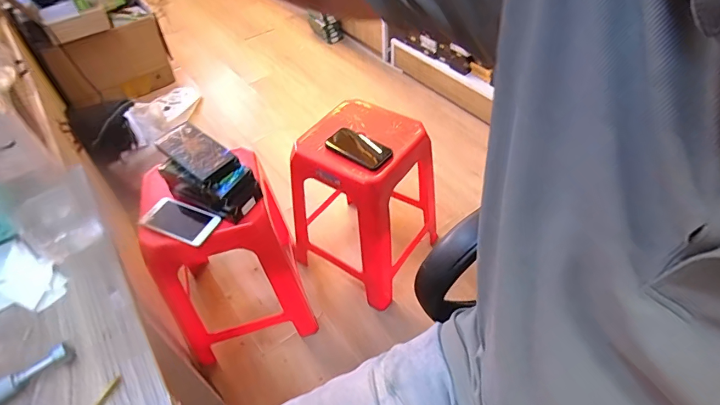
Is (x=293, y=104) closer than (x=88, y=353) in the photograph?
No

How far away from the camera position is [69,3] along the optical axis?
1510mm

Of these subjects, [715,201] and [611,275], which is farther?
[611,275]

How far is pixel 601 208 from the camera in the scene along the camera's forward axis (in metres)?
0.227

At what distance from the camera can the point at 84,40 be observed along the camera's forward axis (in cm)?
162.7

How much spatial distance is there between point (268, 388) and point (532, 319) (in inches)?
35.13

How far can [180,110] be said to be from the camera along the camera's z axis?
182.3 cm

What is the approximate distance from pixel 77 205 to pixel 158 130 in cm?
116.5

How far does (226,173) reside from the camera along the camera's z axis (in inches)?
31.60

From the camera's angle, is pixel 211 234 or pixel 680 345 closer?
pixel 680 345

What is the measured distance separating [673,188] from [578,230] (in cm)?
5.9

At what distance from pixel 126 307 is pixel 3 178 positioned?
16.2cm

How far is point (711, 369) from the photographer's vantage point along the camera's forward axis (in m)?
0.202

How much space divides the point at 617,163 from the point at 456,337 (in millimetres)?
350

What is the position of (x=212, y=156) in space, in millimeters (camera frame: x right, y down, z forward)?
(-283, -89, 809)

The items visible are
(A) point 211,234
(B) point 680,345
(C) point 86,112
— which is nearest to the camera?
(B) point 680,345

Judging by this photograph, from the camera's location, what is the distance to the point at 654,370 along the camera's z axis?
0.740ft

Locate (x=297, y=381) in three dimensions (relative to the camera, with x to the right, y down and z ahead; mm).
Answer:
(-157, 446, 1052)

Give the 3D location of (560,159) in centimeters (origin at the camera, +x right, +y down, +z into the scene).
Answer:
(11.5, -2.4, 24.1)

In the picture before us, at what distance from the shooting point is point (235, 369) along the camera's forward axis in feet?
3.467

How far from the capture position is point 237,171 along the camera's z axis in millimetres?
815

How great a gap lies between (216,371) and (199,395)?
0.162m

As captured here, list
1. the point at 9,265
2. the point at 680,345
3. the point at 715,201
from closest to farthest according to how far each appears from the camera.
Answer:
the point at 715,201 → the point at 680,345 → the point at 9,265
